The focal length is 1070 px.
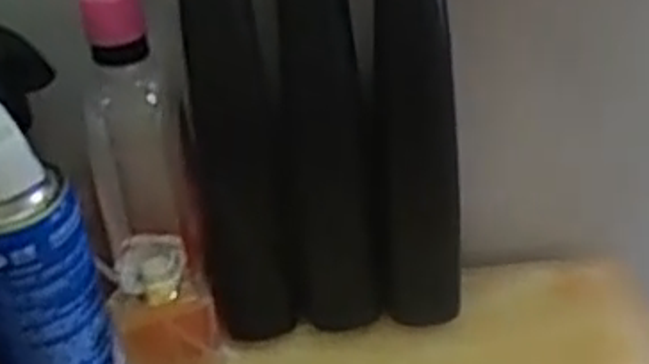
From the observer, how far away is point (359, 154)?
0.638 m

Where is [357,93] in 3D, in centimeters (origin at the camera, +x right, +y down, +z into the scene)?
(1.9, -5.0, 61.1)

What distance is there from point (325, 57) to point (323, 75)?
1.2 centimetres

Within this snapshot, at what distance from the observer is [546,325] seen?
646mm

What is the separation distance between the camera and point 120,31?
0.580 m

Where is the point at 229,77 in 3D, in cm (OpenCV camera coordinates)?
(-5.2, -5.8, 60.3)

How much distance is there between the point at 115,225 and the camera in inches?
24.73

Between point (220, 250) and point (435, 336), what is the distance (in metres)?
0.141

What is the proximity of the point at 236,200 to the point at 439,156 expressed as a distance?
0.124 meters

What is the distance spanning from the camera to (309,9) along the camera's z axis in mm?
578

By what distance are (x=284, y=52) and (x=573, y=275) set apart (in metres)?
0.246

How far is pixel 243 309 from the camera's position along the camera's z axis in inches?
25.82

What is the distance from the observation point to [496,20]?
63.5 cm

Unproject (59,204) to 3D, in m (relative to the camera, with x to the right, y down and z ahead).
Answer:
(-0.128, 0.011, 0.536)

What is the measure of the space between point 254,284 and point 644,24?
0.292 m

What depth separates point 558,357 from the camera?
2.055 ft

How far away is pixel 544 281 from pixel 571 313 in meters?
0.034

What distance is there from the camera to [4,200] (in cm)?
50.9
